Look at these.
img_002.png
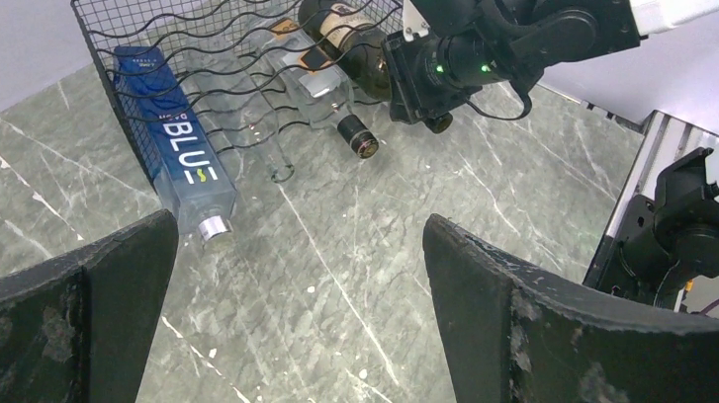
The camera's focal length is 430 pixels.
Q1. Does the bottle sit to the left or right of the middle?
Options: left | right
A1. left

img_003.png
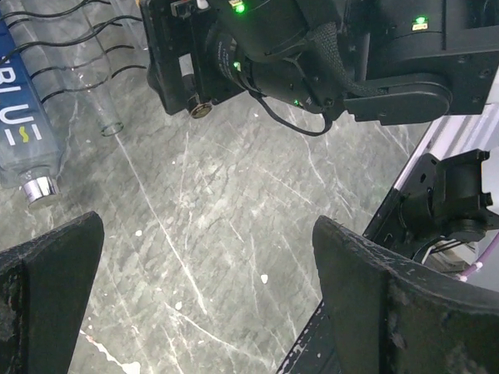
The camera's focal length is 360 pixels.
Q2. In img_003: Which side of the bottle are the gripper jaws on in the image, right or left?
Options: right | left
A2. right

